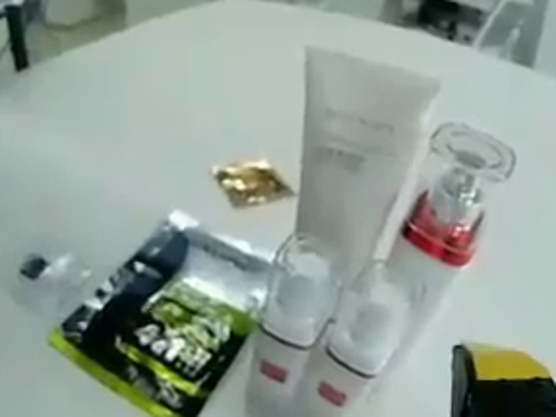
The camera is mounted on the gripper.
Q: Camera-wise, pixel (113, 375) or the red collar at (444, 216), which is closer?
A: red collar at (444, 216)
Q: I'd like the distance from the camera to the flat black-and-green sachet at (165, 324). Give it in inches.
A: 10
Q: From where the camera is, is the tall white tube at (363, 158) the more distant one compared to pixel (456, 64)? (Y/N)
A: N
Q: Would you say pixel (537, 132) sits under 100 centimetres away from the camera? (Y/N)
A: Y
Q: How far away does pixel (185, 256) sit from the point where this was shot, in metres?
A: 0.32
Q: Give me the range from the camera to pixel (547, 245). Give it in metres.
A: 0.37
